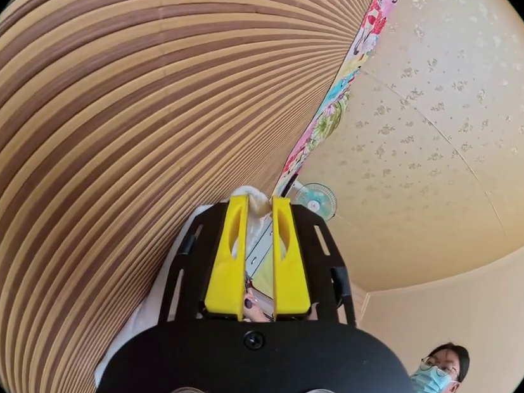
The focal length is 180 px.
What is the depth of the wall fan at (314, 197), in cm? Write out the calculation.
True size ≈ 31.6 cm
Endpoints: (299, 189), (336, 209)
Size in pixels = √((336 - 299)² + (209 - 189)²) = 42 px
Distance from the camera = focal length × true size / size in pixels = 180 × 31.6 / 42 = 135.4 cm
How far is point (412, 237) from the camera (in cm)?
125.7
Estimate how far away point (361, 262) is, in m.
1.992
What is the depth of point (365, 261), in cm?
193.0
